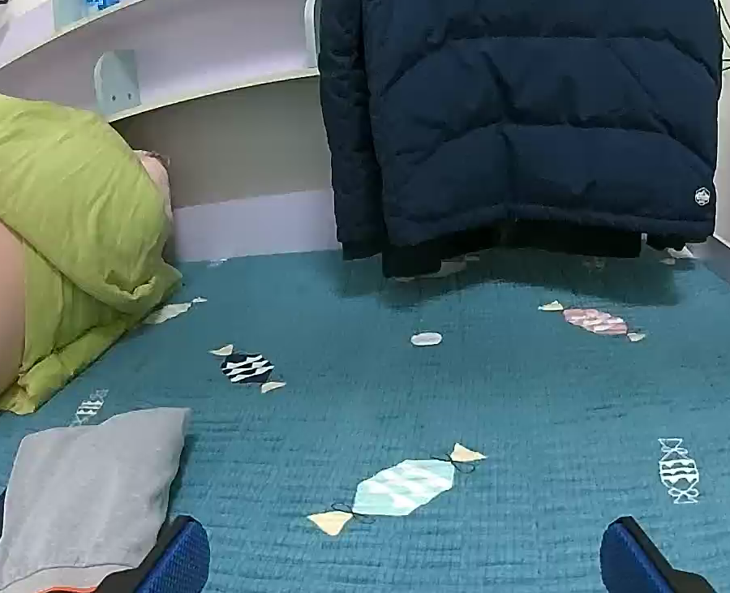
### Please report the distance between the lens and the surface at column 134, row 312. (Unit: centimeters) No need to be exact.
84 centimeters

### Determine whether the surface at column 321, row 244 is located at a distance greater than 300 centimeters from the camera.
No

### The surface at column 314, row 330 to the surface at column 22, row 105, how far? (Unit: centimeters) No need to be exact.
71 centimeters

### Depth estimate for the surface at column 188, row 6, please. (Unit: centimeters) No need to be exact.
88 centimeters

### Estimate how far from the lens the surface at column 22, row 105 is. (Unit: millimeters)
724 millimeters

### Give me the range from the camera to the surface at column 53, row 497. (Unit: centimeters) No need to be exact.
41 centimeters

